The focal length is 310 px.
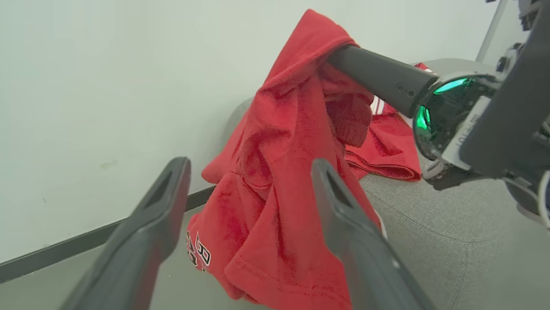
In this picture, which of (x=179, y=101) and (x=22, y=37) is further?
(x=179, y=101)

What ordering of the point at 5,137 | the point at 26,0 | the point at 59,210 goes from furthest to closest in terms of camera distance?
the point at 59,210 > the point at 5,137 > the point at 26,0

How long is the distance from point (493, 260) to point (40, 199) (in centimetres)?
75.5

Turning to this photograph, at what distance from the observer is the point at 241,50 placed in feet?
2.268

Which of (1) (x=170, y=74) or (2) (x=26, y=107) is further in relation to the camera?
(1) (x=170, y=74)

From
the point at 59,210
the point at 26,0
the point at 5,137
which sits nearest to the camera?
the point at 26,0

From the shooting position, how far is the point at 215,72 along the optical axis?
0.678 metres

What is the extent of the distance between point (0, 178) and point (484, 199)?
2.568 feet

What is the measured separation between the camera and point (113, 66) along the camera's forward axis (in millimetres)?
528

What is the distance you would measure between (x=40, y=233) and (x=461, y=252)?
0.741 metres

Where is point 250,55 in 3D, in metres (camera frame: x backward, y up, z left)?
(-0.716, 0.234, 0.057)

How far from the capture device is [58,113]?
1.647 ft

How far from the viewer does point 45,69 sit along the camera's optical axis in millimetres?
460

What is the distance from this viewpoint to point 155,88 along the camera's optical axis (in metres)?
0.601

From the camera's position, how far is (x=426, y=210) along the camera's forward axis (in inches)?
17.06

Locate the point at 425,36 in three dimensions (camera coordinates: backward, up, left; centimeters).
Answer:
(-117.2, 44.0, -55.5)

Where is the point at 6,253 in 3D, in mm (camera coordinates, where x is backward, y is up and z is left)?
(-546, -198, 536)

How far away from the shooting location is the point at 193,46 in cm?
61.2

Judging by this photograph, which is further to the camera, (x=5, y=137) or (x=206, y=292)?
(x=206, y=292)

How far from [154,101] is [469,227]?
0.579 metres

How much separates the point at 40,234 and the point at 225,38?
0.567 meters

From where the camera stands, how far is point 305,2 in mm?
743

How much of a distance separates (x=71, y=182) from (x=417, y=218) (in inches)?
24.44
